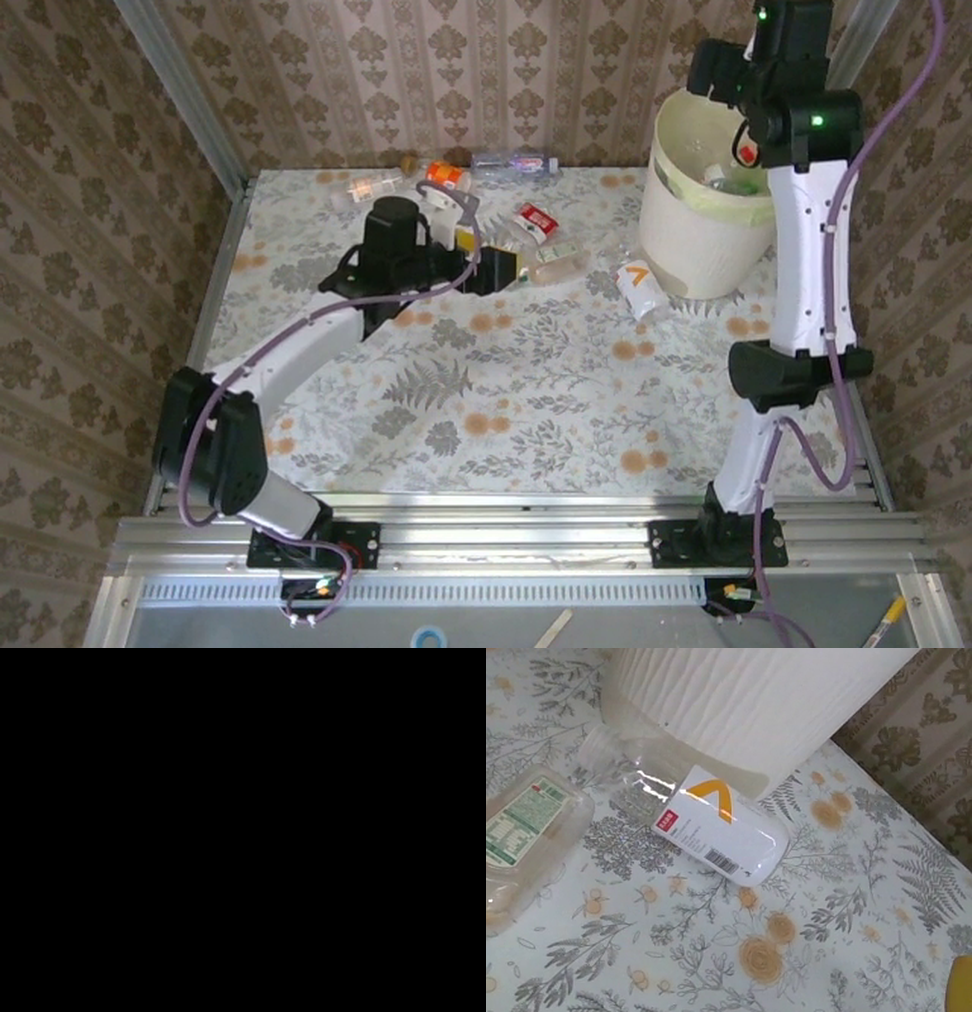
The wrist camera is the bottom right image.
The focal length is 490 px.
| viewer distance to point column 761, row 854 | 39.7 centimeters. |
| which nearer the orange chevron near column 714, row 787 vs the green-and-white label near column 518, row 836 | The green-and-white label. |
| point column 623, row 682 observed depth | 42.6 centimeters. |
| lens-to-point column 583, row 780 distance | 42.3 centimeters. |
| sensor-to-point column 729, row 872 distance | 40.8 centimeters. |
